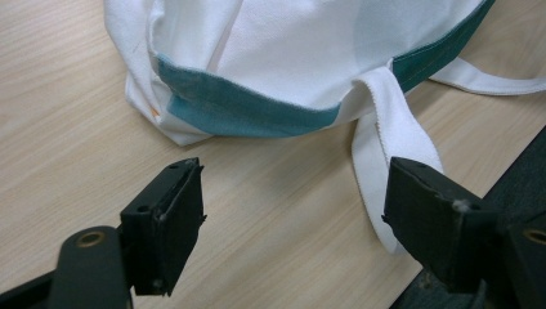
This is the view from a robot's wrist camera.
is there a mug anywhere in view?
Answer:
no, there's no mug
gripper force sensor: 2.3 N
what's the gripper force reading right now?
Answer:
2.3 N
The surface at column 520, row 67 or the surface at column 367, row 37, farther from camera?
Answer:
the surface at column 520, row 67
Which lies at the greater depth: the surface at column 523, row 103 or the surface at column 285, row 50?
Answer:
the surface at column 523, row 103
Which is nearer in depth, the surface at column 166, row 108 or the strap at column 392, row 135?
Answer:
the strap at column 392, row 135
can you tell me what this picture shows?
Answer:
a black two-fingered gripper is over a light wood-grain surface, facing a white cloth item with teal trim and white straps.
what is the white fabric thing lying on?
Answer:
it's lying on a light wood-grain surface.
